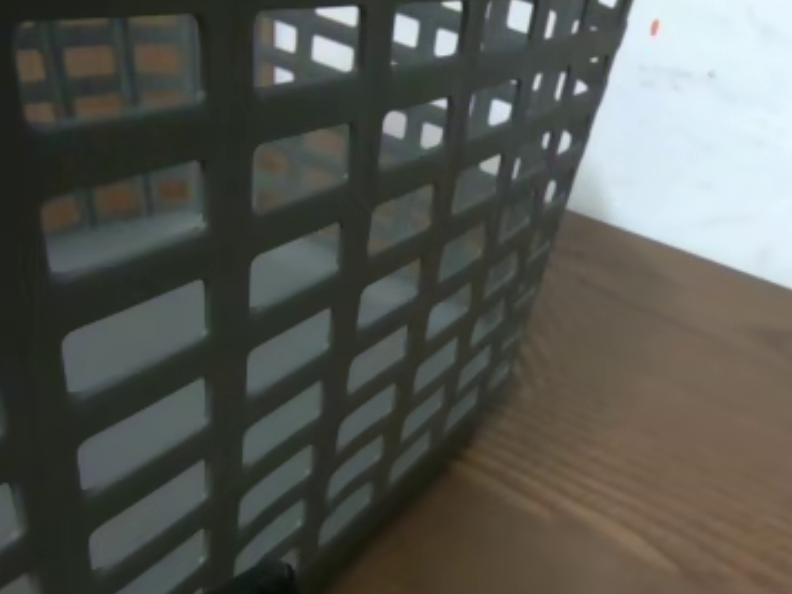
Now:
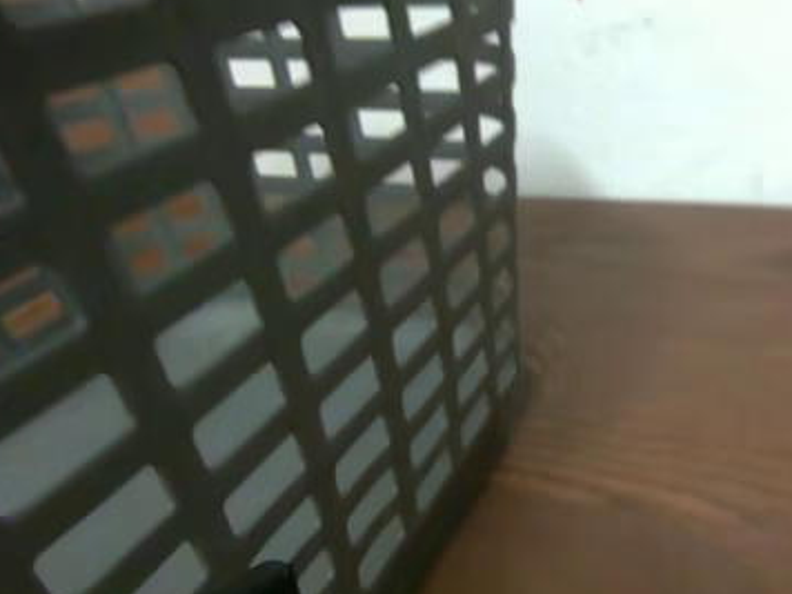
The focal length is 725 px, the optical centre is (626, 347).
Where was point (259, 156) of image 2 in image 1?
[389, 113]
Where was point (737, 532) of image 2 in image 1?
[676, 586]
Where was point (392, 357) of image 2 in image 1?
[424, 330]
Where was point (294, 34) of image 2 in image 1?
[457, 8]
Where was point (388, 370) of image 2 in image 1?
[416, 342]
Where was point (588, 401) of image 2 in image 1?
[561, 418]
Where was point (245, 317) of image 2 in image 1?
[326, 260]
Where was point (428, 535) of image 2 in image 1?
[384, 506]
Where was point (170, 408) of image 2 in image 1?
[241, 329]
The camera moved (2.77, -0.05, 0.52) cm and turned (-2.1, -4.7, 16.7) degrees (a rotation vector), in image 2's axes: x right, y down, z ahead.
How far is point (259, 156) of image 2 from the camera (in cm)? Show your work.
In image 1: (389, 113)
Lens distortion: small
With the camera's turn undone = (389, 113) rotated by (2.1, 4.7, -16.7) degrees = (391, 159)
Disparity in x = 391 − 259 = 132 px
Pixels from centre = 391 − 626 = -235 px
Depth = (focal length × move right − pixels from centre × move ahead) ÷ disparity = (725 × 2.77 − (-235) × 0.52) ÷ 132 = (2008.25 − (-122.2)) ÷ 132 = 2130.45 ÷ 132 = 16.1 cm
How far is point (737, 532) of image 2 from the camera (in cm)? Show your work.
In image 1: (676, 586)
Lens distortion: small
With the camera's turn undone = (676, 586) rotated by (2.1, 4.7, -16.7) degrees = (798, 527)
Disparity in x = 798 − 737 = 61 px
Pixels from centre = 798 − 626 = 172 px
Depth = (focal length × move right − pixels from centre × move ahead) ÷ disparity = (725 × 2.77 − 172 × 0.52) ÷ 61 = (2008.25 − 89.44) ÷ 61 = 1918.81 ÷ 61 = 31.5 cm
